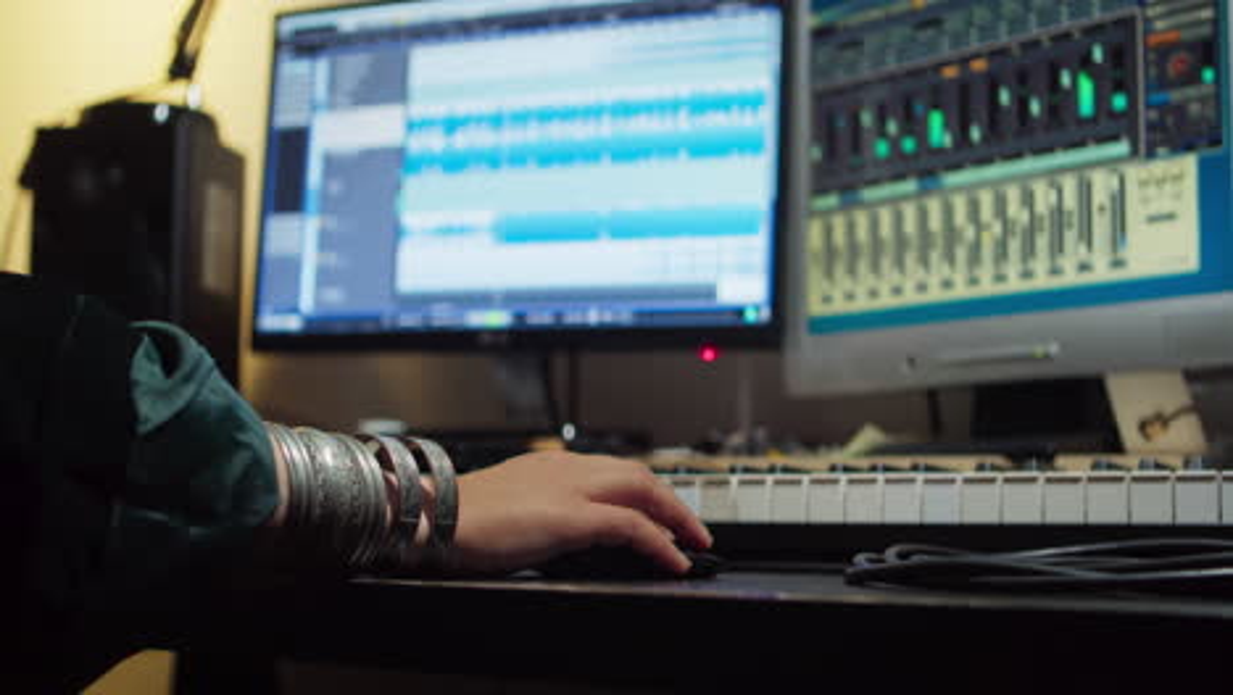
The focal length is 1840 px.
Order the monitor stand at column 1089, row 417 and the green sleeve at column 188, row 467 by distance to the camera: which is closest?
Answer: the green sleeve
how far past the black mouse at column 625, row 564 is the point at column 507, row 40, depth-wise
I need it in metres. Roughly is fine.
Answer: 0.7 m
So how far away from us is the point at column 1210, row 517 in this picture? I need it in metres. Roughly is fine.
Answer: 1.2 m
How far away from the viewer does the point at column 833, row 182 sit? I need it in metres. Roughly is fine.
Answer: 1.7 m
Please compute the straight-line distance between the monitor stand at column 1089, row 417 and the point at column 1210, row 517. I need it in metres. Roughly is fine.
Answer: 0.4 m
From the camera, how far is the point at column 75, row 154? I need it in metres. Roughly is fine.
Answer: 1.9 m
